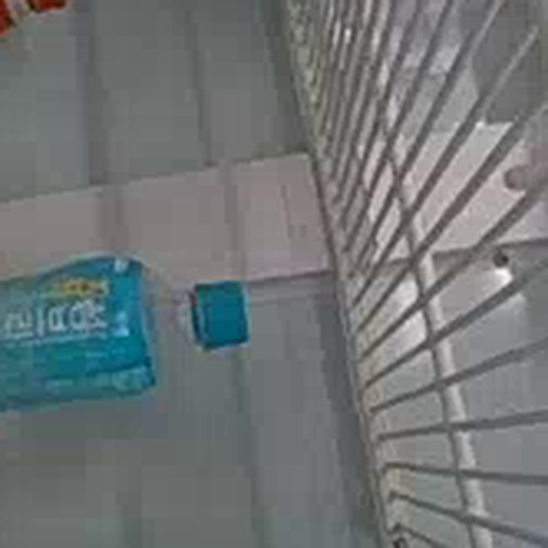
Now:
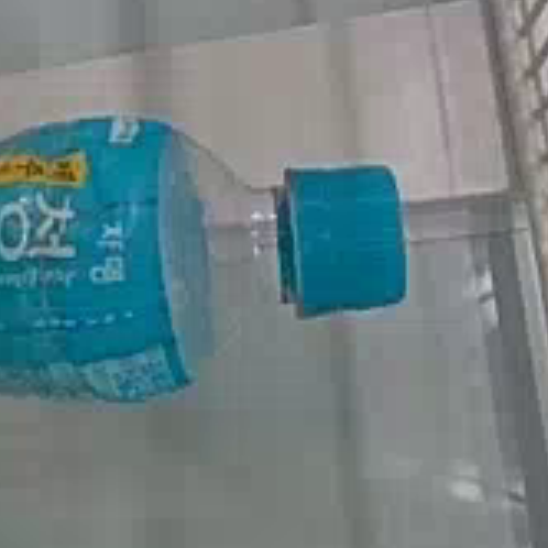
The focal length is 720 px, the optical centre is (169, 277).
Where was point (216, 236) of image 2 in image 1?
[164, 310]
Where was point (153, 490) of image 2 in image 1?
[123, 459]
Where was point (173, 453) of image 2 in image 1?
[135, 435]
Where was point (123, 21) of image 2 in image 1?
[92, 161]
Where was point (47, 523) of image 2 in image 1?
[55, 485]
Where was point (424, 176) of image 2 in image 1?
[277, 260]
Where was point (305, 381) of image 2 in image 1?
[214, 385]
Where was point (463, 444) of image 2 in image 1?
[308, 418]
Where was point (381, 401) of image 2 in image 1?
[260, 395]
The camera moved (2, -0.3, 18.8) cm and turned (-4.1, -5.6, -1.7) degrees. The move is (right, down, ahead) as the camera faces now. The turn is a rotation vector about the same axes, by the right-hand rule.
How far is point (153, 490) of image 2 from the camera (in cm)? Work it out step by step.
In image 1: (123, 459)
Lens distortion: small
With the camera's turn undone = (123, 459) rotated by (4.1, 5.6, 1.7) degrees = (189, 404)
Disparity in y = 404 - 490 = -86 px
Pixels from centre = 404 - 277 = 127 px
Depth = (focal length * move down - pixels from centre * move ahead) / disparity = (720 * (-0.3) - 127 * 18.8) / (-86) = (-216 - 2387.6) / (-86) = -2603.6 / (-86) = 30.3 cm
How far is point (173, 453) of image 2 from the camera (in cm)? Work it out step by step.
In image 1: (135, 435)
Lens distortion: small
With the camera's turn undone = (135, 435) rotated by (4.1, 5.6, 1.7) degrees = (202, 382)
Disparity in y = 382 - 453 = -71 px
Pixels from centre = 382 - 277 = 105 px
Depth = (focal length * move down - pixels from centre * move ahead) / disparity = (720 * (-0.3) - 105 * 18.8) / (-71) = (-216 - 1974) / (-71) = -2190 / (-71) = 30.8 cm
